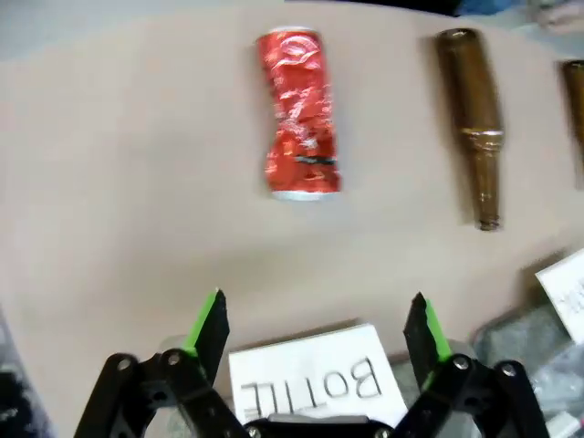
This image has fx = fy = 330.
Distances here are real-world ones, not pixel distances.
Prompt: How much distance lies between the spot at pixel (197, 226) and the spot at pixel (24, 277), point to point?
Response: 142 mm

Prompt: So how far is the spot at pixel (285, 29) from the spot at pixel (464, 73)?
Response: 148 mm

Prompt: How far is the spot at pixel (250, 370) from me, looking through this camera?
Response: 214 mm

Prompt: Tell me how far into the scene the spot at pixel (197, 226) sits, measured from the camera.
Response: 207 mm

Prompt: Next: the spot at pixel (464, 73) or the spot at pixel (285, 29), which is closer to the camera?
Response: The spot at pixel (285, 29)

